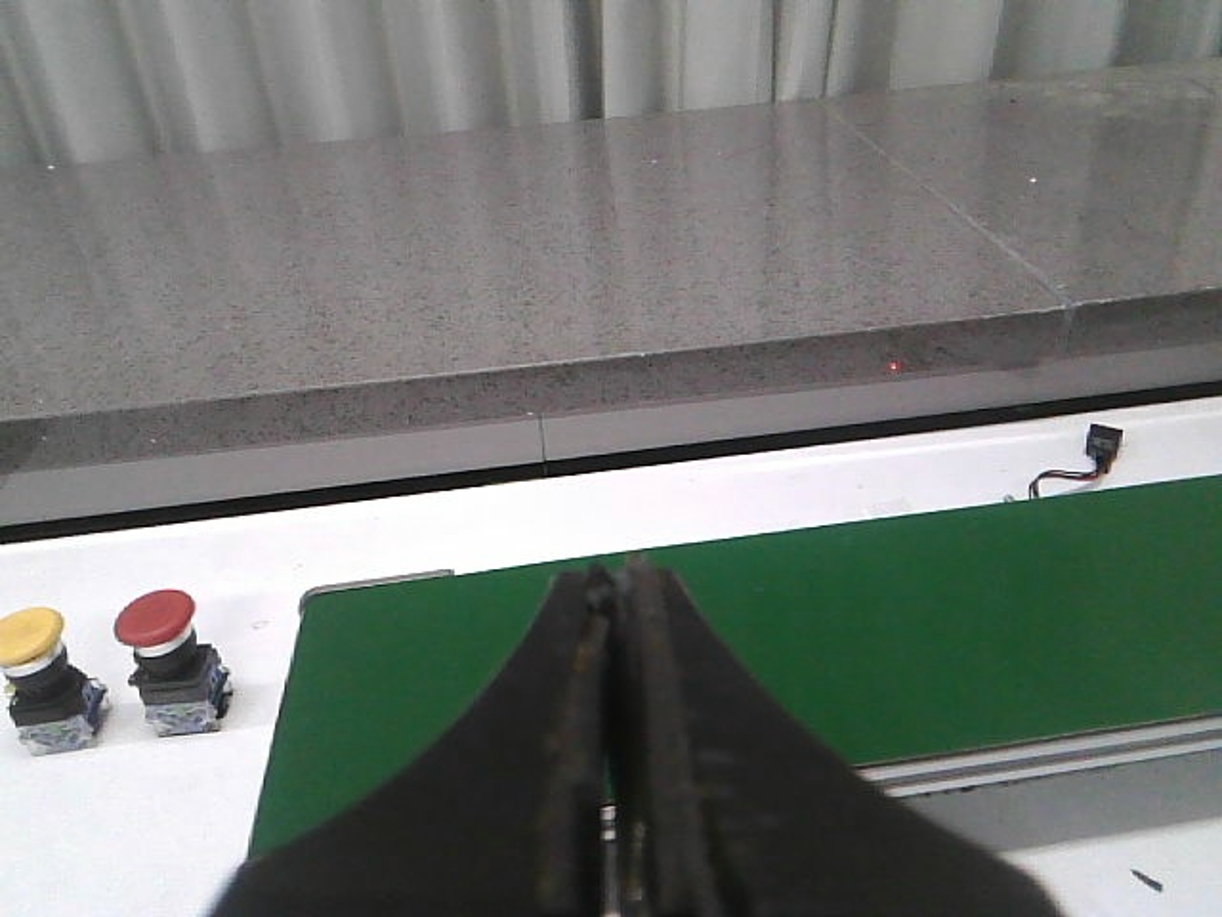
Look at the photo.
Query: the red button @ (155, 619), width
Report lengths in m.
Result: 0.037m.
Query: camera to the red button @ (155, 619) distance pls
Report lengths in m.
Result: 0.470m.
